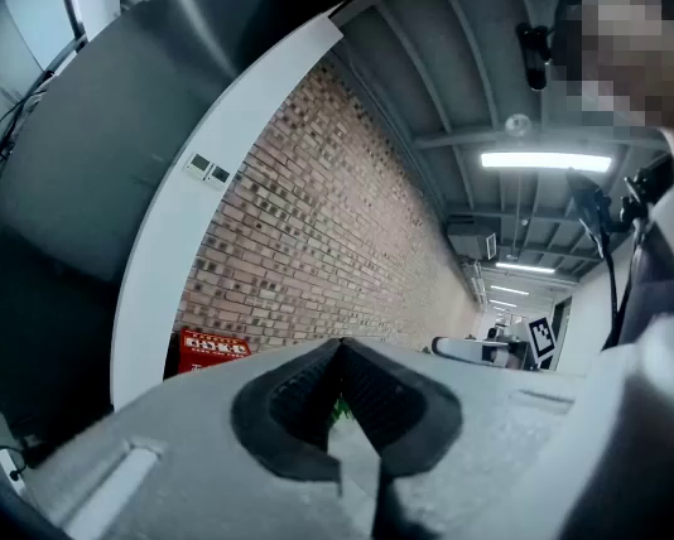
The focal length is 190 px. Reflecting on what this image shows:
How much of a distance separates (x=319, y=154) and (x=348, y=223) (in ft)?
1.93

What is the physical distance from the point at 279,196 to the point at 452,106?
1.83 metres

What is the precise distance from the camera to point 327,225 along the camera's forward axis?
1.37 m

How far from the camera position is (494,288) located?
4290mm

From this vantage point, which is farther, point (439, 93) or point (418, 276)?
point (418, 276)

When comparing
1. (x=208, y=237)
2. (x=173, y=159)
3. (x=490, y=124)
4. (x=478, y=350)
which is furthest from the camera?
(x=490, y=124)

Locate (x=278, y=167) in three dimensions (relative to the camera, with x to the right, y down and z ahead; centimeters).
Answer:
(-35.8, -61.2, 101.3)

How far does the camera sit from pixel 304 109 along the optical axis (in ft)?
3.30

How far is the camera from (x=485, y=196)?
223.1cm

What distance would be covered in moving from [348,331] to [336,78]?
2.24m

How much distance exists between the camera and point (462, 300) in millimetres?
5179

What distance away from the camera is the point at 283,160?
1021mm

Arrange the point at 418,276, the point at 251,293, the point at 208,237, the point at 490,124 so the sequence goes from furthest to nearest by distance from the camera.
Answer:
the point at 418,276
the point at 490,124
the point at 251,293
the point at 208,237

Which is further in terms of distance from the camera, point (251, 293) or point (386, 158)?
point (386, 158)

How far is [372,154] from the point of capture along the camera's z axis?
1550 millimetres

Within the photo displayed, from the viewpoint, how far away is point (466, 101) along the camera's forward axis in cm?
112.3

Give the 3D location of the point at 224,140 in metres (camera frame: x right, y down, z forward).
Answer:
(-0.490, -0.540, 0.631)

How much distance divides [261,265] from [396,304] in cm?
183.7

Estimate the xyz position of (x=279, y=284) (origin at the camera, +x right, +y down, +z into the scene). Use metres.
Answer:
(-0.369, 0.097, 1.200)

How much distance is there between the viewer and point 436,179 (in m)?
2.40

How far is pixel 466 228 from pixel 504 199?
929 mm

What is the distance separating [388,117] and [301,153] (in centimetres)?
110.8
